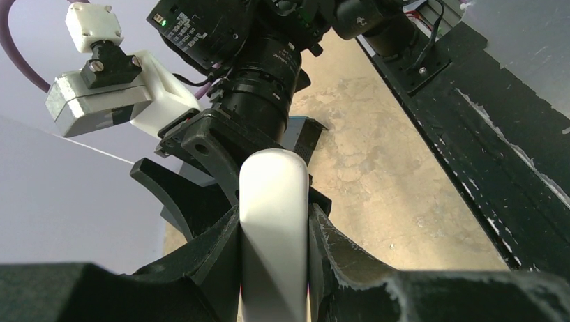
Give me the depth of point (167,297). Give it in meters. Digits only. 0.053
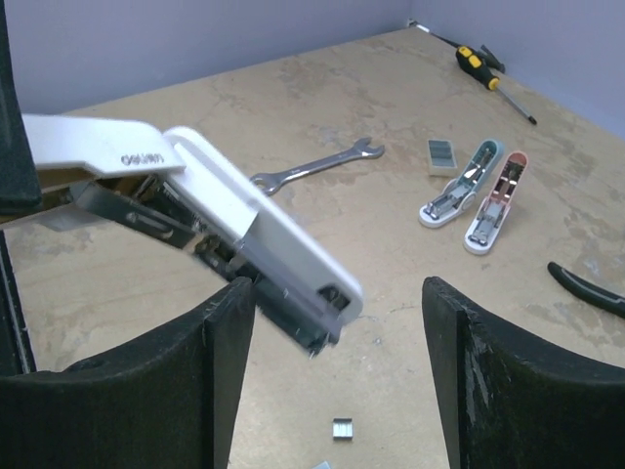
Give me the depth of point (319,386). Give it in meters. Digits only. 0.317
